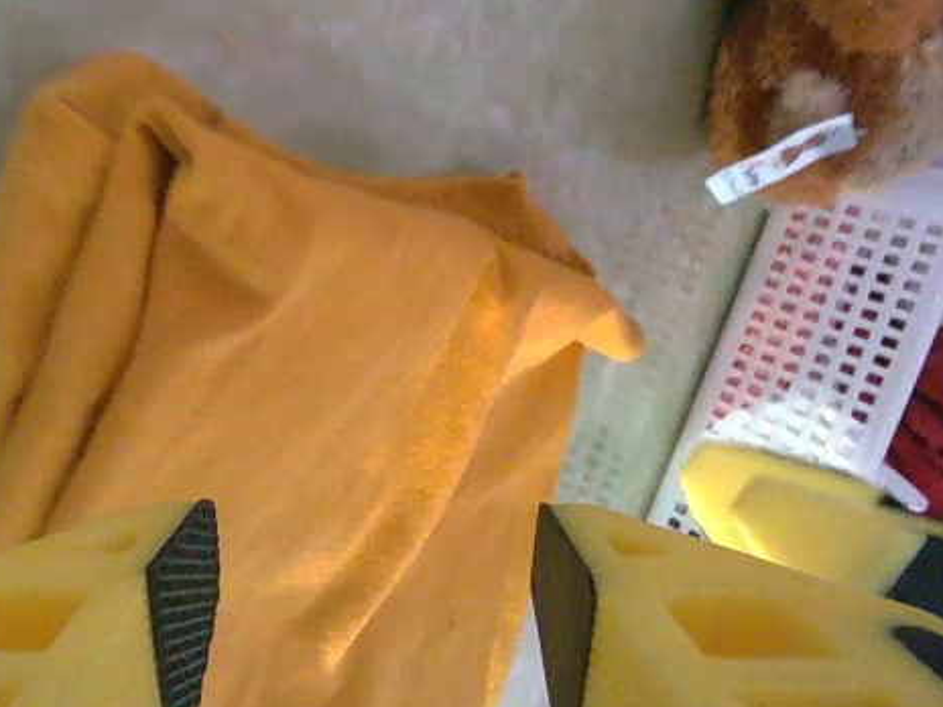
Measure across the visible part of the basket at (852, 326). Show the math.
Real size: about 10.4 cm
Edge pixels: (737, 294), (919, 371)
Size in pixels = sqrt((919 - 737)^2 + (371 - 294)^2) = 198 px
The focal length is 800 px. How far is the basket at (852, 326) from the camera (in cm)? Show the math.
Distance from the camera = focal length * real size / size in pixels = 800 * 10.4 / 198 = 42.0 cm
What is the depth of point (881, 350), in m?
0.413
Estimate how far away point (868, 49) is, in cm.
28.8
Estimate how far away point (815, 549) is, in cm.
20.0
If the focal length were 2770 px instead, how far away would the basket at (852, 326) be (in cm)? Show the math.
Distance from the camera = focal length * real size / size in pixels = 2770 * 10.4 / 198 = 145.5 cm
